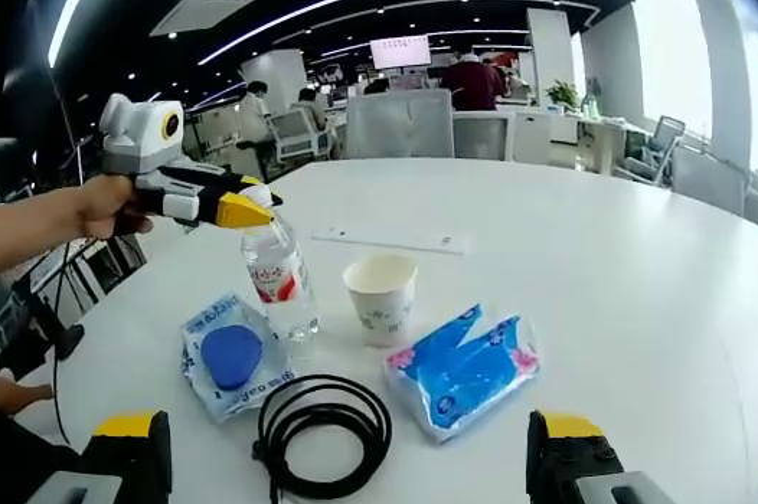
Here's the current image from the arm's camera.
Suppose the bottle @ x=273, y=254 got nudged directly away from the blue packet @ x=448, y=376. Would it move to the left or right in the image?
left
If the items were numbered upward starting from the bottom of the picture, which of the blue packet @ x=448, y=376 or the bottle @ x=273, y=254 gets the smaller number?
the blue packet
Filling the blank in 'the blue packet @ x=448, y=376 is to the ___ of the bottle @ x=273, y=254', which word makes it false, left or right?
left
